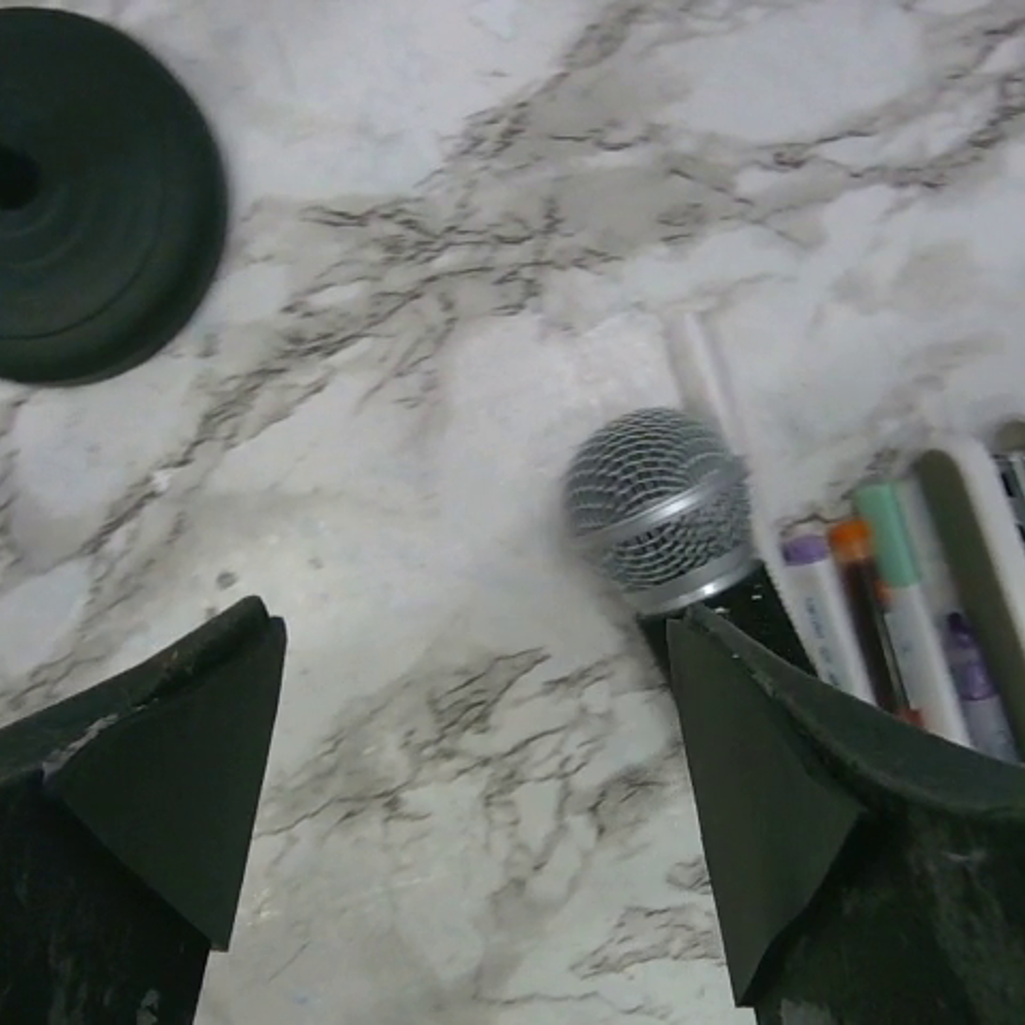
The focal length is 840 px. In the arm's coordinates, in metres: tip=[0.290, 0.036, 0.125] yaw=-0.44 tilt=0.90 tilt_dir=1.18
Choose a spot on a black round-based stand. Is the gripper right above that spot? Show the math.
Black round-based stand: at (41, 201)
Going straight down, the gripper lands at: (513, 592)
Offset right in the image: about -0.134 m
Offset up in the image: about 0.117 m
Image right, in the arm's axes = (cos(yaw), sin(yaw)) = (cos(-0.44), sin(-0.44)) = (0.905, -0.426)
Image up, in the arm's axes = (-sin(yaw), cos(yaw)) = (0.426, 0.905)
Move = offset right * image right + offset up * image up = -0.134 * (0.905, -0.426) + 0.117 * (0.426, 0.905) = (-0.071, 0.163) m
Target = tip + move = (0.290, 0.036) + (-0.071, 0.163) = (0.219, 0.199) m
Length of the move = sqrt((-0.071)^2 + 0.163^2) = 0.178 m
Lined up (within 0.02 m)? 0.178 >= 0.02, so no
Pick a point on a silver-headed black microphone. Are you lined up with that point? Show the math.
Silver-headed black microphone: at (658, 500)
Going straight down, the gripper lands at: (513, 592)
Offset right in the image: about 0.040 m
Offset up in the image: about 0.025 m
Image right, in the arm's axes = (cos(yaw), sin(yaw)) = (cos(-0.44), sin(-0.44)) = (0.905, -0.426)
Image up, in the arm's axes = (-sin(yaw), cos(yaw)) = (0.426, 0.905)
Move = offset right * image right + offset up * image up = 0.040 * (0.905, -0.426) + 0.025 * (0.426, 0.905) = (0.047, 0.006) m
Target = tip + move = (0.290, 0.036) + (0.047, 0.006) = (0.337, 0.042) m
Length of the move = sqrt(0.047^2 + 0.006^2) = 0.047 m
Lined up (within 0.02 m)? 0.047 >= 0.02, so no
